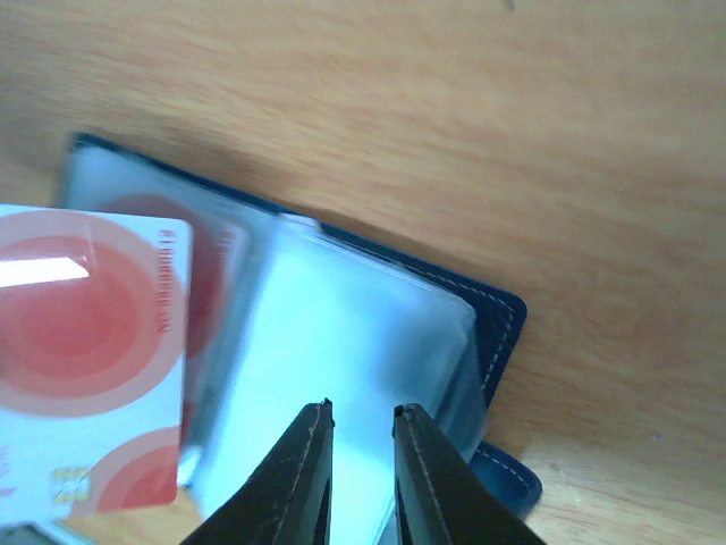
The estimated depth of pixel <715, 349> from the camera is 10.5cm.
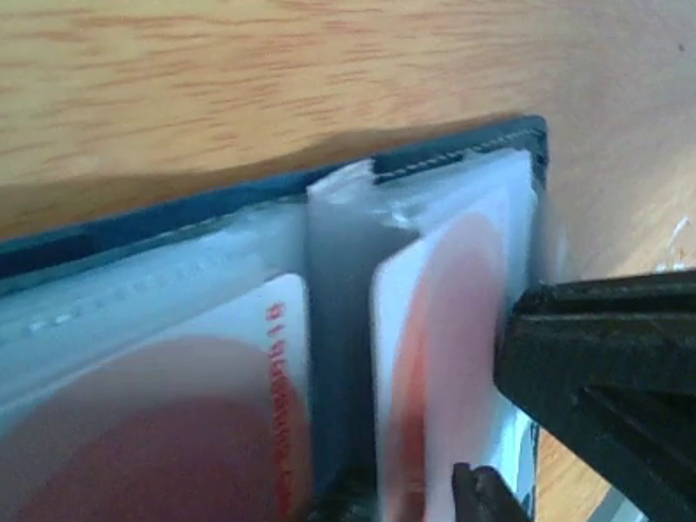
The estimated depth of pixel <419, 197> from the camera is 9.4cm.
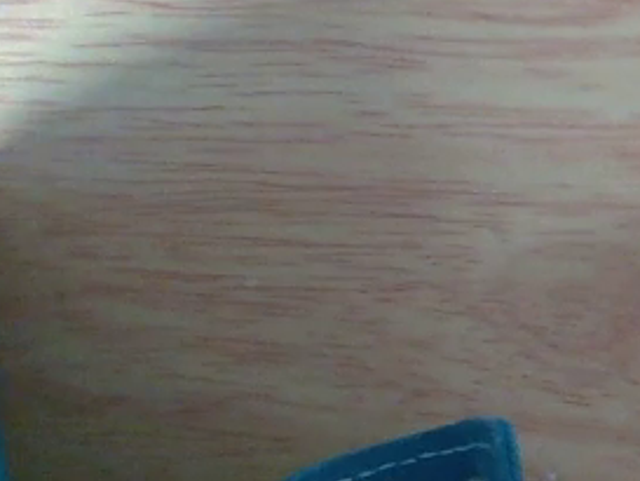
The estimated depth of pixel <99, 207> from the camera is 13.0cm.
